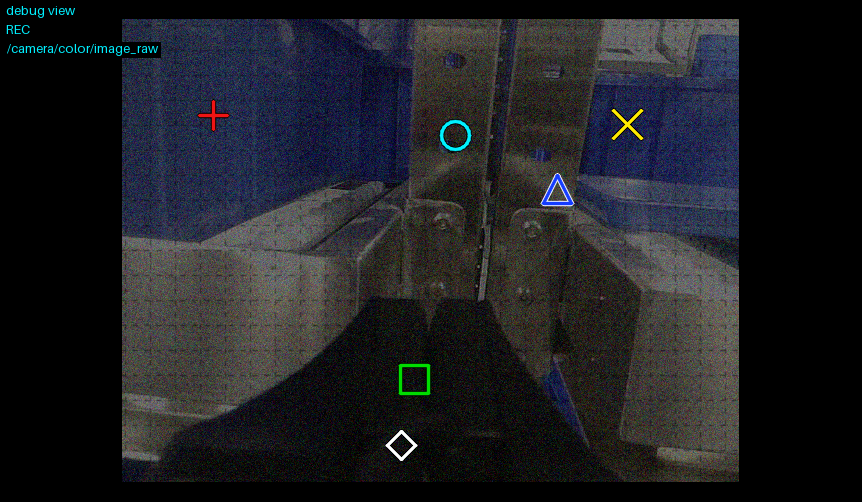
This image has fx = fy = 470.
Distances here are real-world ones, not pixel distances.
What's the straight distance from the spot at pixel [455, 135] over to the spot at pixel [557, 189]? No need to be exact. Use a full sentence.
The actual distance between the spot at pixel [455, 135] and the spot at pixel [557, 189] is close to 3 inches.
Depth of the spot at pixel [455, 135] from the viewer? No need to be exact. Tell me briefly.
The spot at pixel [455, 135] sits 12 inches from the camera.
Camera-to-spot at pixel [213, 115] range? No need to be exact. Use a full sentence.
By my estimate, the spot at pixel [213, 115] is 11 inches from the camera.
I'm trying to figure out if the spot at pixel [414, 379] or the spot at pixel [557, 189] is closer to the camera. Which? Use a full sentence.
Of the spot at pixel [414, 379] and the spot at pixel [557, 189], the camera is closer to the spot at pixel [414, 379].
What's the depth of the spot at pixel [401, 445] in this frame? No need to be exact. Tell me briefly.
The depth of the spot at pixel [401, 445] is 3 inches.
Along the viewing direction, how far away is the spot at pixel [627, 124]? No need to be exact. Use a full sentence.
From the lens, the spot at pixel [627, 124] is about 26 inches away.
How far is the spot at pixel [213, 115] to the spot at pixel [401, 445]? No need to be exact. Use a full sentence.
A straight line from the spot at pixel [213, 115] to the spot at pixel [401, 445] would be 10 inches long.
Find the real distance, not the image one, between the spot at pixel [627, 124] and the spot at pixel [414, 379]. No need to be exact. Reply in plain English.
Straight-line distance, the spot at pixel [627, 124] to the spot at pixel [414, 379]: 26 inches.
